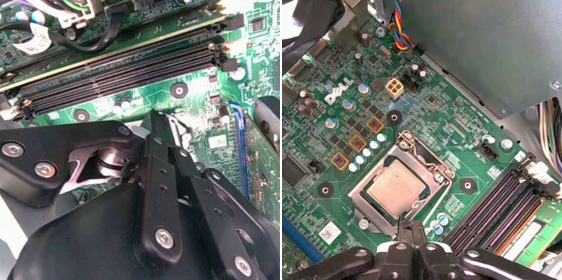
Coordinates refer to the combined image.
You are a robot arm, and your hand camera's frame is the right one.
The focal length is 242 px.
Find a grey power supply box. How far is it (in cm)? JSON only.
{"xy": [494, 42], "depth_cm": 12.9}
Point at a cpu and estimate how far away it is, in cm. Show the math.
Pixel: (395, 191)
Edge pixels: (381, 205), (411, 173)
Span in the image = sqrt((411 - 381)^2 + (205 - 173)^2) = 44 px
True span: about 3.2 cm
Distance = focal length * true span / span in the image = 242 * 3.2 / 44 = 17.6 cm
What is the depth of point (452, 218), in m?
0.18
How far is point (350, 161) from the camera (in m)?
0.18
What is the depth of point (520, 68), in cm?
13.0
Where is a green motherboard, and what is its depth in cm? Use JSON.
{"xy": [445, 118], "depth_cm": 18.6}
